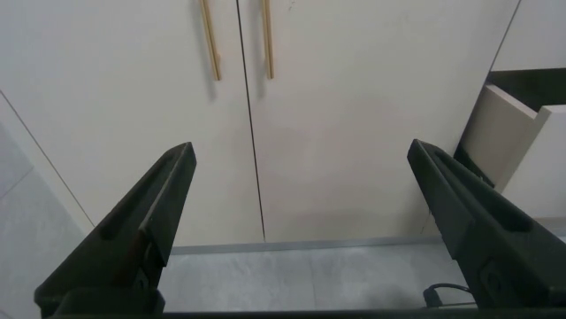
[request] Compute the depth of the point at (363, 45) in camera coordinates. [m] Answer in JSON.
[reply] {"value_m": 0.430}
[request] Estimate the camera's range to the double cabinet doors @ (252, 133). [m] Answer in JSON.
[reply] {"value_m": 0.524}
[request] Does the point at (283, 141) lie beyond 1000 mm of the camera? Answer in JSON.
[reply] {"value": false}
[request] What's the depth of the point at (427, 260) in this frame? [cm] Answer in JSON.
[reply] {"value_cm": 77.6}
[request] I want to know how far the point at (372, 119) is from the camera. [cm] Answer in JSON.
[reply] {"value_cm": 51.1}
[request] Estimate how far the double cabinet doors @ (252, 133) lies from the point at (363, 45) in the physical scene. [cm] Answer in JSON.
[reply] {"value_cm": 23.1}
